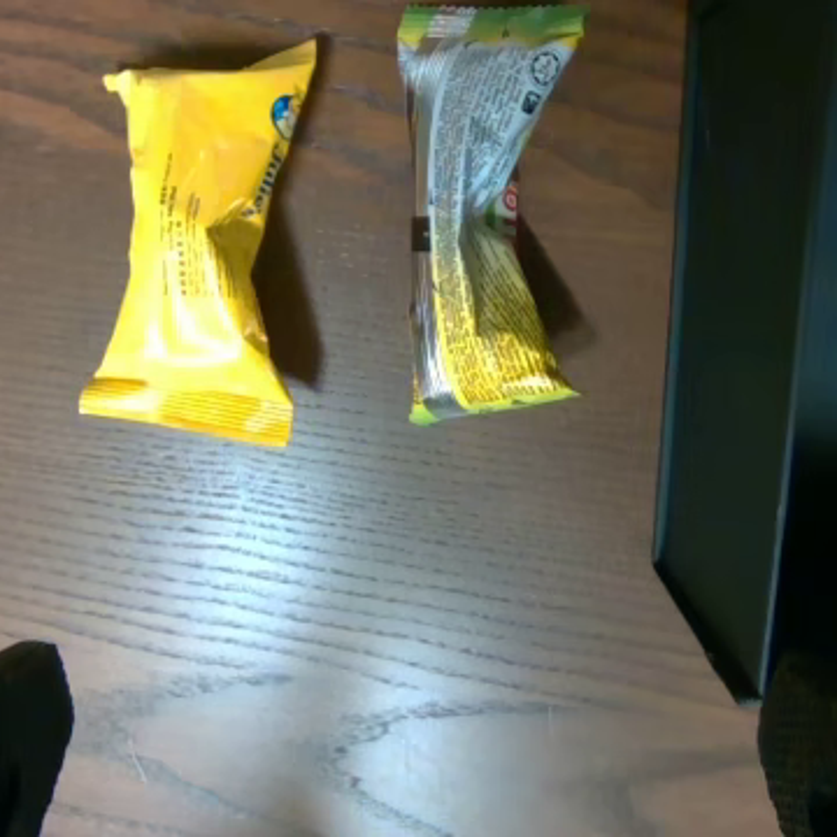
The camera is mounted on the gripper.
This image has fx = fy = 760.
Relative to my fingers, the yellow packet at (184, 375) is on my left.
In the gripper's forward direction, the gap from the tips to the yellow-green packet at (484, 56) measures 15.1cm.
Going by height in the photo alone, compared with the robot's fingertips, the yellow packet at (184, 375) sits higher.
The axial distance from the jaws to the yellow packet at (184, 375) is 13.5cm.
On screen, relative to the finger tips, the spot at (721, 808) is lower.
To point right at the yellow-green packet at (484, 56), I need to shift 2.0cm right and 7.1cm up.
